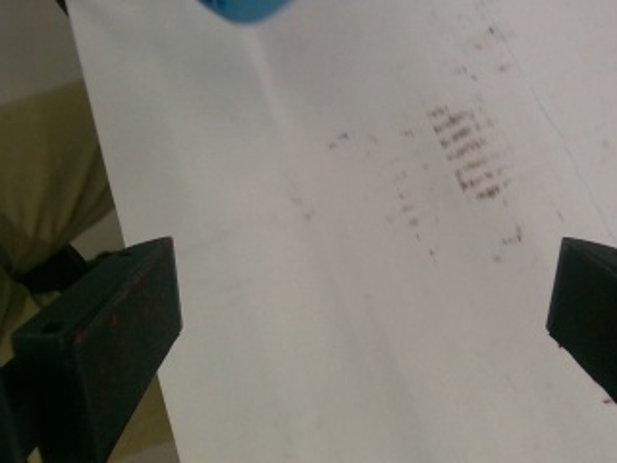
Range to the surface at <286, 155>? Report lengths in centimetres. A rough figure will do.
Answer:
29 centimeters.
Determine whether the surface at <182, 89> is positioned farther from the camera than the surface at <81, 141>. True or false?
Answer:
False.
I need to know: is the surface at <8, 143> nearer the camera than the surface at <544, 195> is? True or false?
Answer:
False.
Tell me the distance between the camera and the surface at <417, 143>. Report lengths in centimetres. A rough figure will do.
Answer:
28 centimeters.
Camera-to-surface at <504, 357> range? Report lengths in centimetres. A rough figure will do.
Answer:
25 centimeters.
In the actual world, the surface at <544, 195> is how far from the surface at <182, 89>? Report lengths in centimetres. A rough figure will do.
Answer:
26 centimeters.
